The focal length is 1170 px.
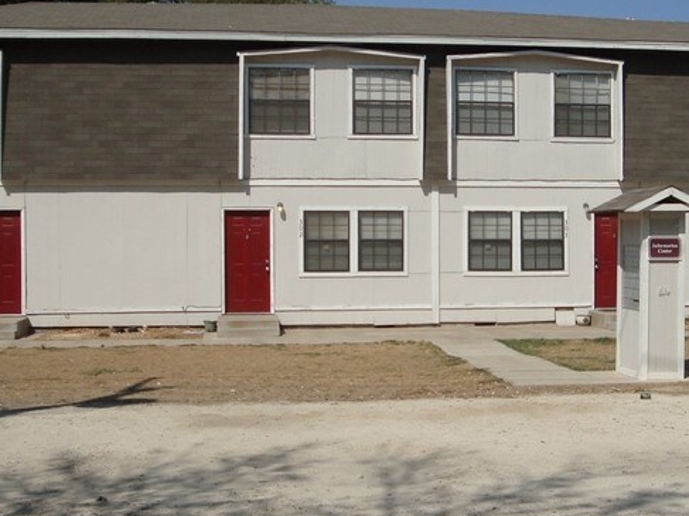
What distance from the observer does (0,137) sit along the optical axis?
24.1m

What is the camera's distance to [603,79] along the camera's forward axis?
25.1 metres

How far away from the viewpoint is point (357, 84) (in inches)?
963

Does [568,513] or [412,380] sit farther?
[412,380]

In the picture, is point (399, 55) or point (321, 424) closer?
point (321, 424)

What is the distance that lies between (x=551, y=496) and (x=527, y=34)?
58.3 ft

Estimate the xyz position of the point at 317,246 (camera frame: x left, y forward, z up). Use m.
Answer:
(0.55, 24.58, 0.24)

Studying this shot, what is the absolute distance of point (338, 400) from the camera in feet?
45.1

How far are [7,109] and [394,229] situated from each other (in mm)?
8217

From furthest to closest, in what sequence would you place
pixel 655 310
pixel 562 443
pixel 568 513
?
pixel 655 310 → pixel 562 443 → pixel 568 513

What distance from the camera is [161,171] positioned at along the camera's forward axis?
79.1ft

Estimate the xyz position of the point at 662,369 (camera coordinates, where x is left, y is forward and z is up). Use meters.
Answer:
(-4.28, 15.43, -1.50)

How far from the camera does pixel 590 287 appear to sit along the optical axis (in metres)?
25.0

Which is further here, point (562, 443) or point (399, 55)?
point (399, 55)

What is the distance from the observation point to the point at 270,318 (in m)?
23.5

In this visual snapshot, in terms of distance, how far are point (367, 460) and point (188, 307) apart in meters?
14.6

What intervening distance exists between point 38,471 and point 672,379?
879 cm

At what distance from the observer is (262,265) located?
24.5 m

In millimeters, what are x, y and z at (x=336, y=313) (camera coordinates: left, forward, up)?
(169, 24523, -1158)

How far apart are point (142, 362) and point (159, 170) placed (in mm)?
6320

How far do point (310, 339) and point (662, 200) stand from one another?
907cm

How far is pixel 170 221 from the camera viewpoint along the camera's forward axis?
24313mm

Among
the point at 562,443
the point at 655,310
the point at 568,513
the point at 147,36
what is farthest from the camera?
the point at 147,36
